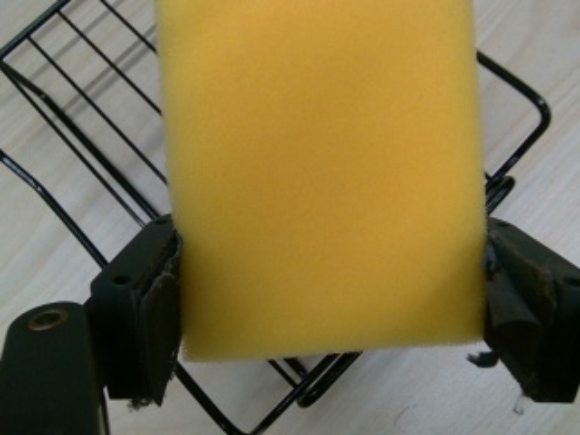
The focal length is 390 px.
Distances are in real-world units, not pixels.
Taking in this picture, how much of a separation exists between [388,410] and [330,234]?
116 mm

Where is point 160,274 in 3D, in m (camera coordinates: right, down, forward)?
(-0.025, 0.011, 0.077)

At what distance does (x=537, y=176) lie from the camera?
179mm

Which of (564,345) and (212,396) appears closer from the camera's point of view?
(564,345)

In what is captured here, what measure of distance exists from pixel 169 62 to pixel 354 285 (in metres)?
0.064

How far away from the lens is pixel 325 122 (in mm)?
84

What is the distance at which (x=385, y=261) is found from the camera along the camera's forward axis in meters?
0.084

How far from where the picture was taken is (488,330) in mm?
84

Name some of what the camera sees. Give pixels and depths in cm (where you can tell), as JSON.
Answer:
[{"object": "black wire basket", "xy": [46, 116]}, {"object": "yellow rectangular foam sponge", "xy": [321, 171], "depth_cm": 8.4}]

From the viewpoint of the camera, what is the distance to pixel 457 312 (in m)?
0.085

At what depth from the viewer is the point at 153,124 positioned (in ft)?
0.655

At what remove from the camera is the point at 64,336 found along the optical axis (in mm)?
62

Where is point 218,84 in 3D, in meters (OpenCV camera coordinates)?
(-0.015, -0.029, 0.085)

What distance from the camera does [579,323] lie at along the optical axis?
6.7cm

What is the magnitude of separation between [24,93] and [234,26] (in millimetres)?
177

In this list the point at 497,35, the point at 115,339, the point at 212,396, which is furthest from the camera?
the point at 497,35

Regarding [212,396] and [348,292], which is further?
[212,396]

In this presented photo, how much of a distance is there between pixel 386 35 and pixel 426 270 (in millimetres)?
51
